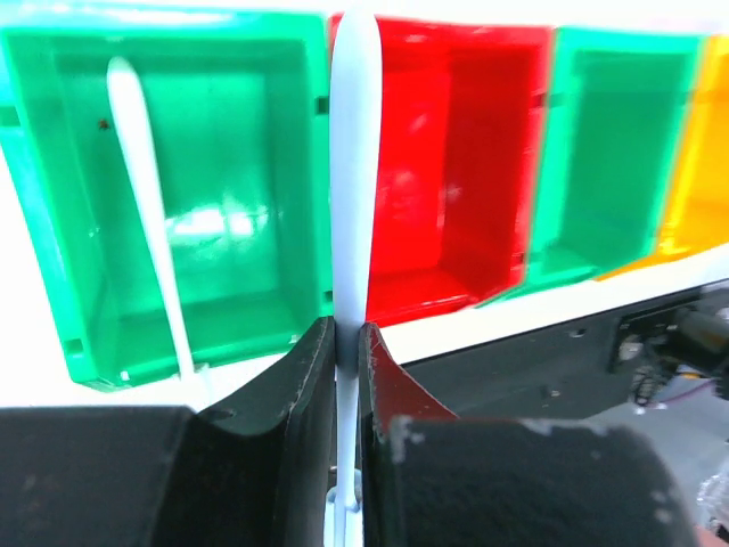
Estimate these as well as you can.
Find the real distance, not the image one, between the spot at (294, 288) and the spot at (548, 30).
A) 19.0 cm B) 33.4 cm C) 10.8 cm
A)
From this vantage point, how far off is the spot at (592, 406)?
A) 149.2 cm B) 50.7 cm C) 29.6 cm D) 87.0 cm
B)
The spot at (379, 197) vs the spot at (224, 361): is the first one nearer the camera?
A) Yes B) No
B)
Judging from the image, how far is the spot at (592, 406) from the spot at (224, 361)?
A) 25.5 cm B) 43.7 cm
B)
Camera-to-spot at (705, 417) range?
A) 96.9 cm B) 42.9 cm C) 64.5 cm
C)
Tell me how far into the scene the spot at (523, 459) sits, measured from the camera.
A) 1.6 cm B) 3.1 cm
B)
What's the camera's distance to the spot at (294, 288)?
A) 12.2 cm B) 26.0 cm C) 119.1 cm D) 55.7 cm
B)
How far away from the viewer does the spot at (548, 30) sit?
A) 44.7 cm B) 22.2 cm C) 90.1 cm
B)
